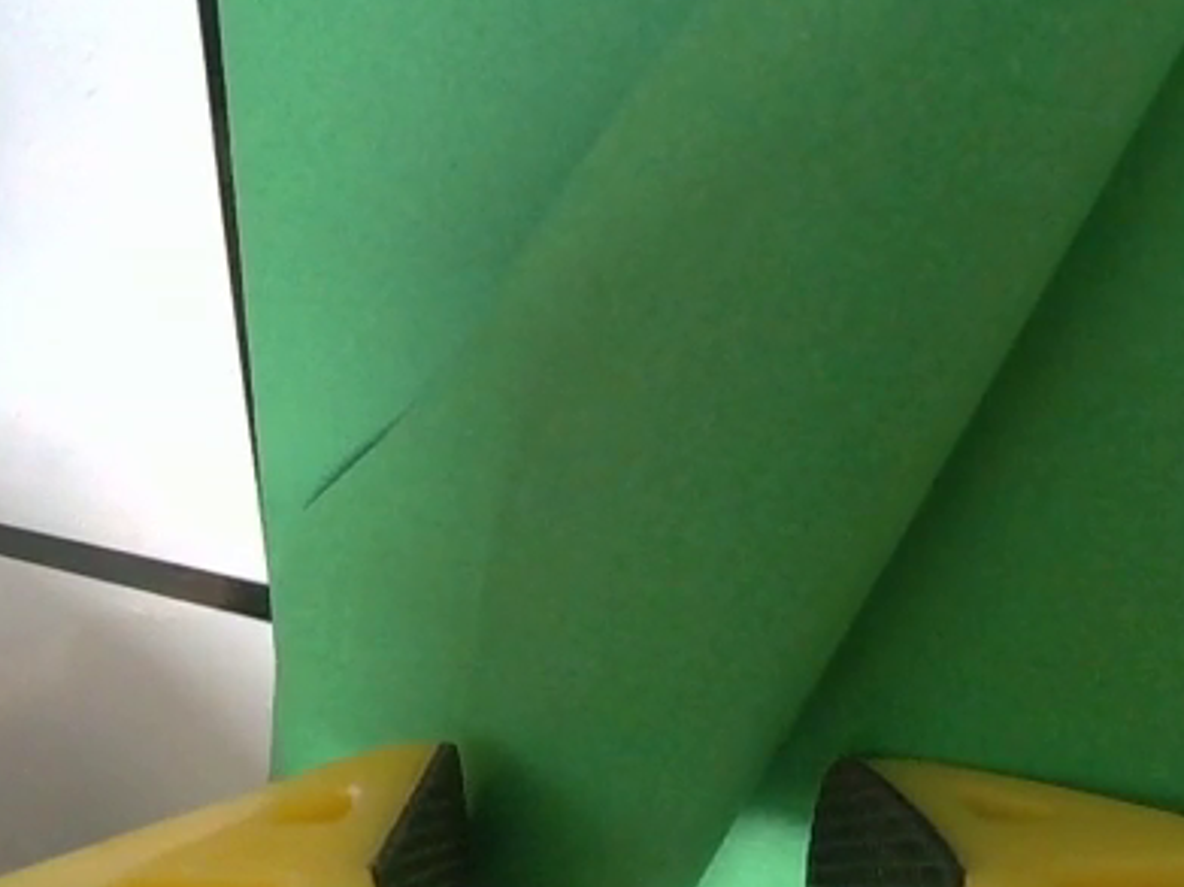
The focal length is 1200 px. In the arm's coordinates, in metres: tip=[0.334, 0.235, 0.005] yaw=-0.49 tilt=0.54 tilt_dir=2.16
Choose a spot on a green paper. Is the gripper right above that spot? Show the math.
Green paper: at (652, 488)
Spot straight below the gripper: (667, 799)
Error right in the image ≈ 0.005 m
Error up in the image ≈ 0.030 m
Image right, in the arm's axes = (cos(yaw), sin(yaw)) = (cos(-0.49), sin(-0.49)) = (0.882, -0.471)
Image up, in the arm's axes = (-sin(yaw), cos(yaw)) = (0.471, 0.882)
Move = error right * image right + error up * image up = 0.005 * (0.882, -0.471) + 0.030 * (0.471, 0.882) = (0.019, 0.024) m
Goal = tip + move = (0.334, 0.235) + (0.019, 0.024) = (0.353, 0.259) m
Distance to move = sqrt(0.019^2 + 0.024^2) = 0.031 m
Lined up (within 0.02 m)? 0.031 >= 0.02, so no
